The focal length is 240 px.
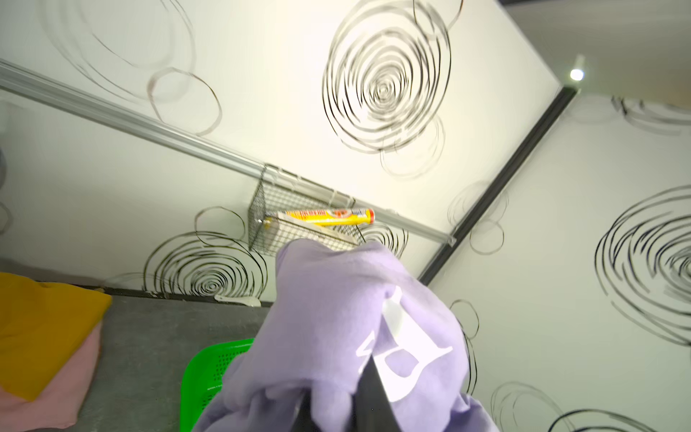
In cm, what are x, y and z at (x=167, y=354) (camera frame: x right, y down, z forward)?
(-39.2, 28.2, 53.8)

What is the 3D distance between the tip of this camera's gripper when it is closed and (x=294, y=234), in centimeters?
40.9

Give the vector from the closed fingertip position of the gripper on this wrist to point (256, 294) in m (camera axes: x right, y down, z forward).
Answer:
(-0.281, 0.179, 0.687)

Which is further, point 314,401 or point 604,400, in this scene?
point 604,400

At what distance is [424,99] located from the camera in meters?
0.617

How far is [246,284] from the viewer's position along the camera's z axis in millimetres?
754

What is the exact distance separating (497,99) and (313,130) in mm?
527

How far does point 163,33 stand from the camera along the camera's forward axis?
1.377 feet

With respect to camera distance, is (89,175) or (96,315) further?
(89,175)

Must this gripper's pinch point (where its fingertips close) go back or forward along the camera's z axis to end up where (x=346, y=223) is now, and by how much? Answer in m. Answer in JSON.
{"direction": "forward", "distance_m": 0.511}

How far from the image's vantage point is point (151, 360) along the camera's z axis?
51.5cm

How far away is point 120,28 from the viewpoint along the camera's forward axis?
1.320 feet

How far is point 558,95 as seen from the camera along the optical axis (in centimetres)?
72.8

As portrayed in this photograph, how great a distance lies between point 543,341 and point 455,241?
0.366 meters

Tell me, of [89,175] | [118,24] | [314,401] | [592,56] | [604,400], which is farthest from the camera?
[592,56]

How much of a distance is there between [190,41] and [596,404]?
3.609 feet

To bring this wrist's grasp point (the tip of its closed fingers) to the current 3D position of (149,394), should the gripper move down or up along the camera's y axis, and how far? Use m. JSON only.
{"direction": "down", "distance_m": 0.271}

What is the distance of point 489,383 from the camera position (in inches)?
28.73

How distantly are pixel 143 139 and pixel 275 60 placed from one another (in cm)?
30.6

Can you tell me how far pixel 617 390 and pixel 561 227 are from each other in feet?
1.180

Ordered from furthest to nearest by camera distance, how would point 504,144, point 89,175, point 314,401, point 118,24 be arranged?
point 504,144
point 89,175
point 118,24
point 314,401

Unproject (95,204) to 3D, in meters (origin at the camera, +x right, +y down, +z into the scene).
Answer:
(-0.536, -0.029, 0.522)

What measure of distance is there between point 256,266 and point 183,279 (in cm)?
19.1

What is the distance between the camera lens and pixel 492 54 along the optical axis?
0.603 metres

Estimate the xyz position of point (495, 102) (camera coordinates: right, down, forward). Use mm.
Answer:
(428, -307, 679)

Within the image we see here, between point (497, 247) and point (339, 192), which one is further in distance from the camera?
point (497, 247)

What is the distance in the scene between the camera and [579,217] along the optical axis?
0.645m
